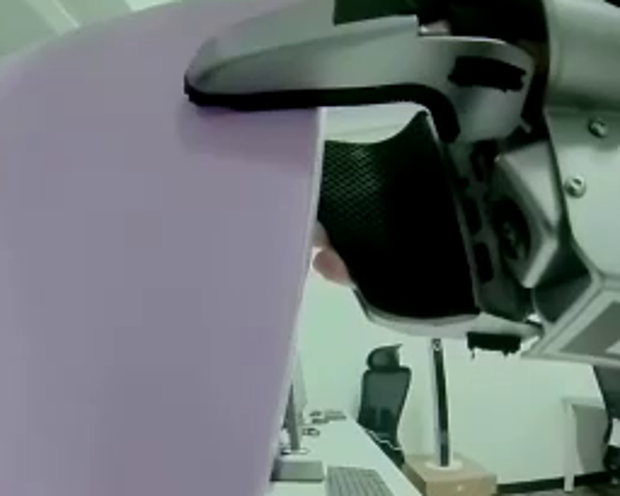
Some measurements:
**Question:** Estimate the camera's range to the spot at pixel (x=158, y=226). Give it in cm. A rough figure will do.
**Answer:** 12 cm

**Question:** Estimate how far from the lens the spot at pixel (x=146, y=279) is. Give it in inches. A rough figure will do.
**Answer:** 4 in

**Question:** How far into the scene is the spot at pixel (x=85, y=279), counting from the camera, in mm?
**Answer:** 109 mm

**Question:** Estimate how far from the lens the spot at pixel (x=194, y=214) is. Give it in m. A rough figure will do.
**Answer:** 0.12 m

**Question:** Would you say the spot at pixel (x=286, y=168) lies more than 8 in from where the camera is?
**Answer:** no

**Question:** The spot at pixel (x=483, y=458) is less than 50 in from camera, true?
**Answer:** no

